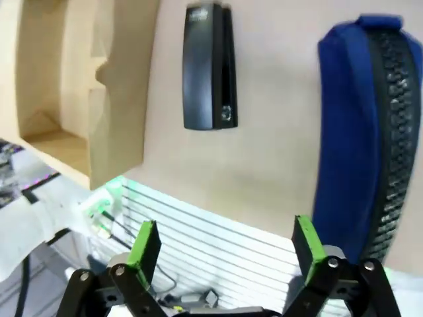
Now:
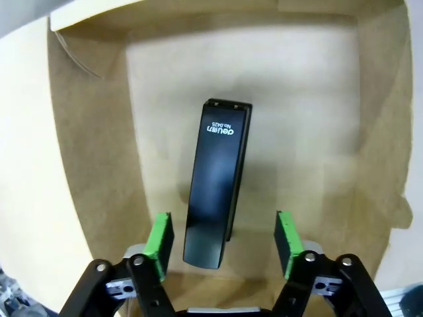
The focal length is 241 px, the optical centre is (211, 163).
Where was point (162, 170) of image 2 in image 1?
[69, 58]
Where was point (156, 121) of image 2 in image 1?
[71, 31]
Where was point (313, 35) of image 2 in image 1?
out of view
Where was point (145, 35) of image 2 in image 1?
out of view
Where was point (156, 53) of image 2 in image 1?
out of view
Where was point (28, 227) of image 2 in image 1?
[0, 75]
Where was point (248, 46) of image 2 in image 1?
out of view
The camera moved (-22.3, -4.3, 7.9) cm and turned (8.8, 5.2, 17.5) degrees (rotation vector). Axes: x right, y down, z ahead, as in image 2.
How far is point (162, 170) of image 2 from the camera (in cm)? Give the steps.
Match in image 1: (69, 58)
Lens distortion: too large to triangulate
Estimated depth ≈ 20.1 cm
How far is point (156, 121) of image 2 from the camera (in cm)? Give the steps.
Match in image 1: (71, 31)
Lens distortion: too large to triangulate
Estimated depth ≈ 18.9 cm
